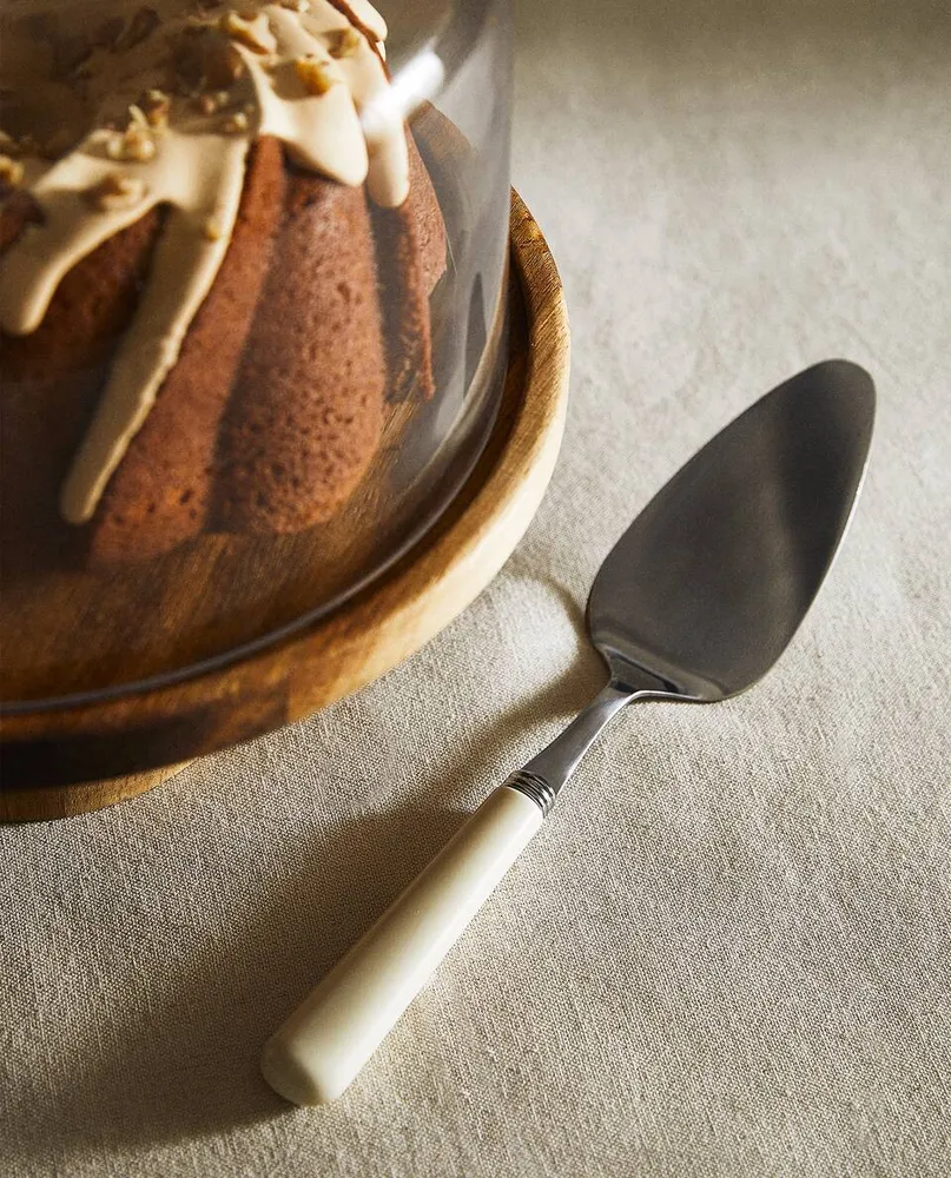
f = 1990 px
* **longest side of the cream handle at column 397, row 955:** 8 centimetres
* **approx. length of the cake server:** 24 centimetres
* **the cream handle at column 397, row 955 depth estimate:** 44 centimetres
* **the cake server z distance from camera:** 52 centimetres
